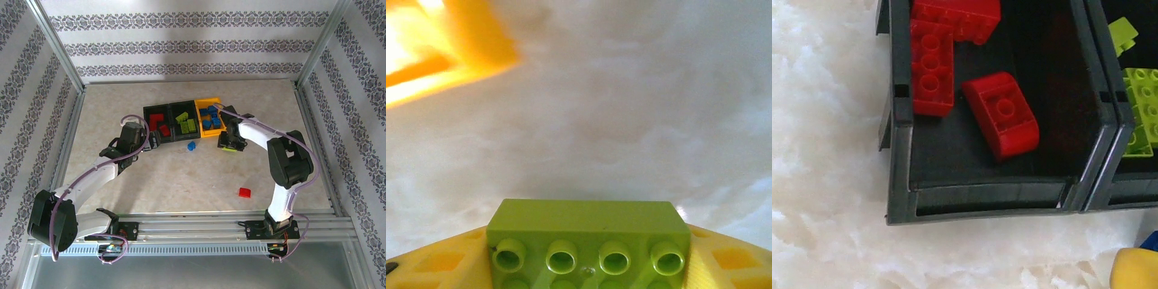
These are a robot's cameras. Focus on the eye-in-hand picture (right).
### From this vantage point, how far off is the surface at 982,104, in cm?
24.0 cm

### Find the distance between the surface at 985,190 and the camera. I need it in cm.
20.2 cm

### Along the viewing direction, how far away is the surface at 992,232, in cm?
23.8 cm

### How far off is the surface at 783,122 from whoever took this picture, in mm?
218 mm

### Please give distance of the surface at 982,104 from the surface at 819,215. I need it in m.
0.126 m

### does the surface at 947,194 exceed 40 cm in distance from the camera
no

